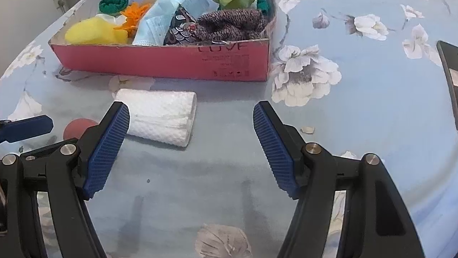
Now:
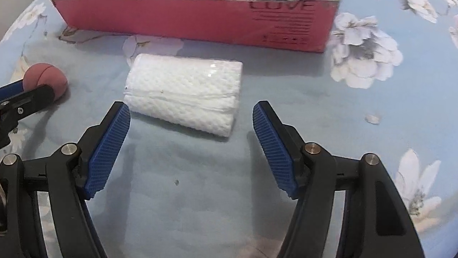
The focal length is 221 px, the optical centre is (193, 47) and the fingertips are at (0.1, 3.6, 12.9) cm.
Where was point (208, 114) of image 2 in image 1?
[169, 130]
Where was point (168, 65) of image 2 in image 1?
[141, 96]
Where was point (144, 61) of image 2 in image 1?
[124, 94]
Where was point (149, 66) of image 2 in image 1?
[128, 98]
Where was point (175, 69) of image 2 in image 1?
[146, 99]
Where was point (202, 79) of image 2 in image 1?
[165, 105]
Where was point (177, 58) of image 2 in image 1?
[149, 91]
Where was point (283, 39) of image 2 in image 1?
[229, 73]
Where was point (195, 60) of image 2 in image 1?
[160, 92]
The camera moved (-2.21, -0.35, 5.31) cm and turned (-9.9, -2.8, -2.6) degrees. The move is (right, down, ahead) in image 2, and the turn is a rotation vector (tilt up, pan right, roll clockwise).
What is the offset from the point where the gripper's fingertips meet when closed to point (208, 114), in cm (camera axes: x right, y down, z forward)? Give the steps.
Same point in image 1: (169, 130)
Lens distortion: small
Without the rotation = (169, 130) rotated by (9.9, 2.8, 2.6) degrees = (178, 88)
Parallax in x = 178 - 208 = -30 px
Pixels from centre = 178 - 193 = -15 px
Depth = (focal length × move right - pixels from centre × move ahead) / parallax = (221 × (-2.21) - (-15) × 5.31) / (-30) = (-488.41 - (-79.65)) / (-30) = -408.76 / (-30) = 13.6 cm
Right of the camera ≈ 1.0 cm
Down from the camera ≈ 4.3 cm
From the fingertips = (right, down, depth) - fingertips = (1.0, 4.3, 13.6) - (0.1, 3.6, 12.9) = (0.9, 0.7, 0.7) cm
Between the fingers? yes
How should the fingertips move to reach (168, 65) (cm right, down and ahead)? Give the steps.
Same point in image 1: (141, 96)
Lens distortion: too large to triangulate
Depth by eye ≈ 15.0 cm
Right of the camera = (x - centre x) × depth / focal length = (168 - 193) × 15.0 / 221 = -1.7 cm
Down from the camera = (y - centre y) × depth / focal length = (65 - 47) × 15.0 / 221 = 1.2 cm
From the fingertips = (right, down, depth) - fingertips = (-1.7, 1.2, 15.0) - (0.1, 3.6, 12.9) = (-1.8, -2.4, 2.1) cm
Between the fingers? no
